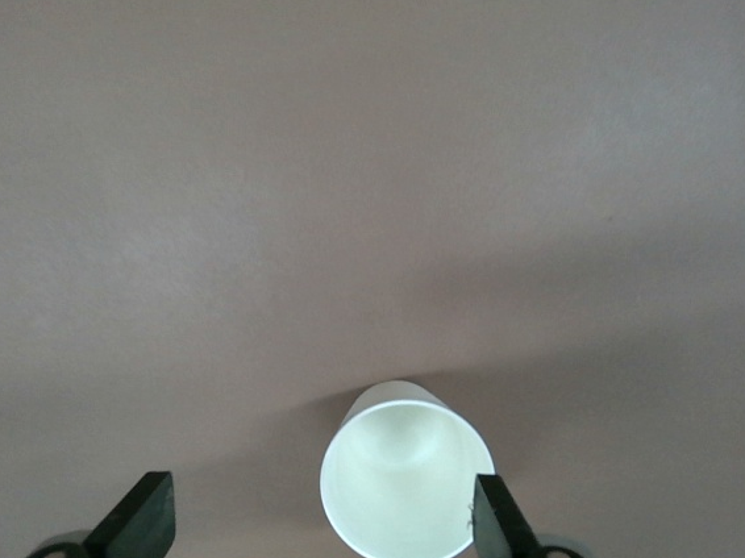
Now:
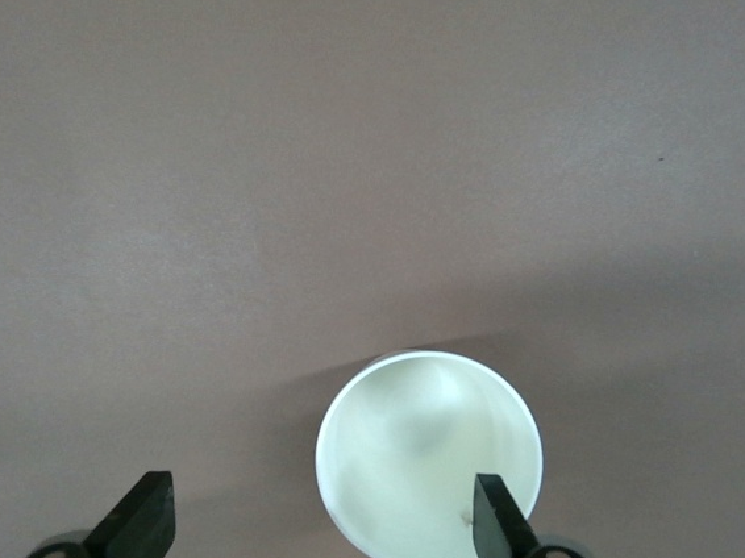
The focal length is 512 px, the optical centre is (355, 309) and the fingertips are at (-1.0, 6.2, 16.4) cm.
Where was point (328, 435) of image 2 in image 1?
[331, 458]
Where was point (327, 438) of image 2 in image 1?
[330, 461]
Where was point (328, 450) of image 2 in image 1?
[330, 472]
